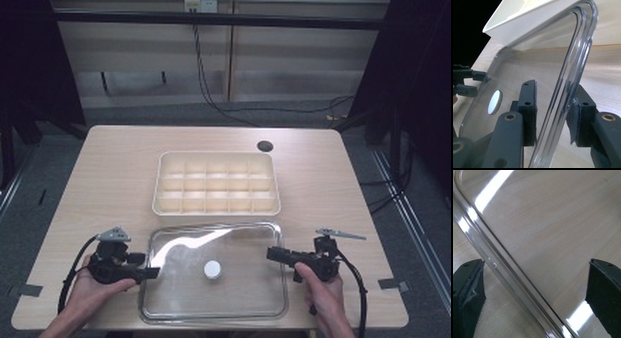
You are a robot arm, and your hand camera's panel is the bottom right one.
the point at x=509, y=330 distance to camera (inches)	4
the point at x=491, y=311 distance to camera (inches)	4
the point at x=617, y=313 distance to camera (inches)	3
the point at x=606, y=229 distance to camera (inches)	7
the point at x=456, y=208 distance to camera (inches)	5
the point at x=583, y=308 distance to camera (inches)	5
